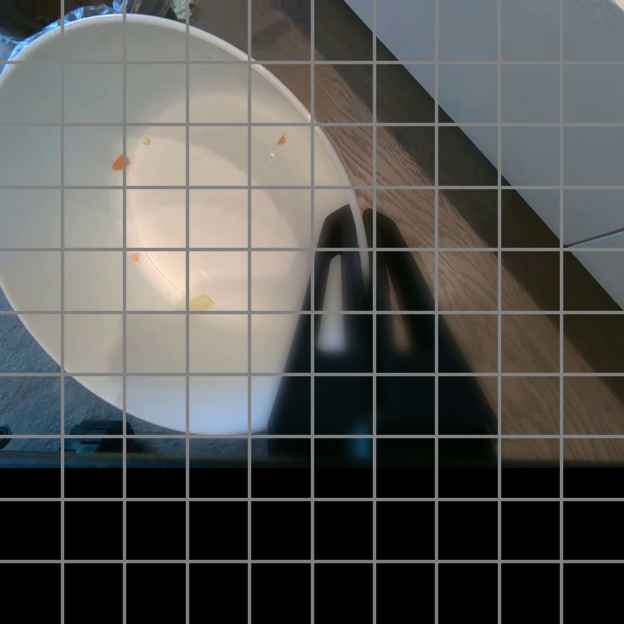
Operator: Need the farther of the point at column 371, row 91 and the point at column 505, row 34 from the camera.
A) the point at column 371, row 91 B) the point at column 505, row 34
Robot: A)
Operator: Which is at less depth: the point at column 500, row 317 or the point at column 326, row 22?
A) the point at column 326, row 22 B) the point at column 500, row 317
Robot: B)
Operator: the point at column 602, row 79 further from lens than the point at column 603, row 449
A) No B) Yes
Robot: A)
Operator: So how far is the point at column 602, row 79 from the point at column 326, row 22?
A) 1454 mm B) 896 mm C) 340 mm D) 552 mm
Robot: D)
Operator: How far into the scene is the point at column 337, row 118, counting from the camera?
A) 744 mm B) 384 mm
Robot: A)
